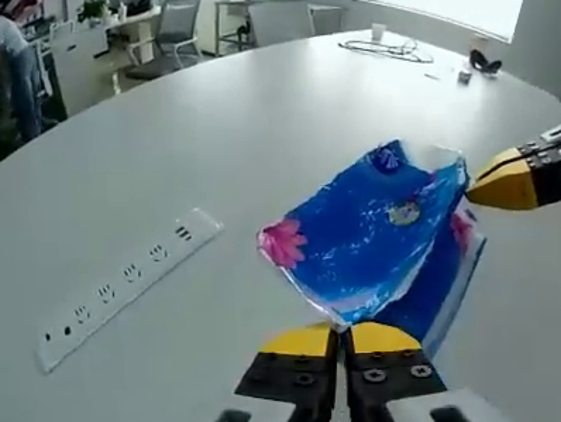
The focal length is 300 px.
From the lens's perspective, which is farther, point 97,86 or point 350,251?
point 97,86

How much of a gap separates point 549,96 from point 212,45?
3366 mm

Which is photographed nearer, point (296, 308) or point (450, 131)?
point (296, 308)

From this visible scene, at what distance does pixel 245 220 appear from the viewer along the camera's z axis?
0.375 metres

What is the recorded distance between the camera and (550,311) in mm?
243

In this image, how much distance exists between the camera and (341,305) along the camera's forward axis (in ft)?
0.394

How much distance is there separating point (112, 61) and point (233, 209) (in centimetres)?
447.8

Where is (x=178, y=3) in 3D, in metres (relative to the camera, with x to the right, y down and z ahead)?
(-0.948, -1.652, 1.926)

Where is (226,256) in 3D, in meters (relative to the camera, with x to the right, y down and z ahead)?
(-0.063, 0.051, 0.335)

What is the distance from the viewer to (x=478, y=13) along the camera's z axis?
51.87 inches

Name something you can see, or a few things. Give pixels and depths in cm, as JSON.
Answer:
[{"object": "flat white power strip", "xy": [127, 285], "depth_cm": 30.2}]

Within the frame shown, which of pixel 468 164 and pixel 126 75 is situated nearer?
pixel 468 164

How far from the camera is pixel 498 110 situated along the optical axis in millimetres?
684

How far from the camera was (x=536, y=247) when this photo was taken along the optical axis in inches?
12.55

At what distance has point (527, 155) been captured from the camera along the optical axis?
0.135m

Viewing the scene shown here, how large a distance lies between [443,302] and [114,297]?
31.9 centimetres

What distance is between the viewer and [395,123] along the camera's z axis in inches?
22.41

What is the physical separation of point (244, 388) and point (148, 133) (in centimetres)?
56.6
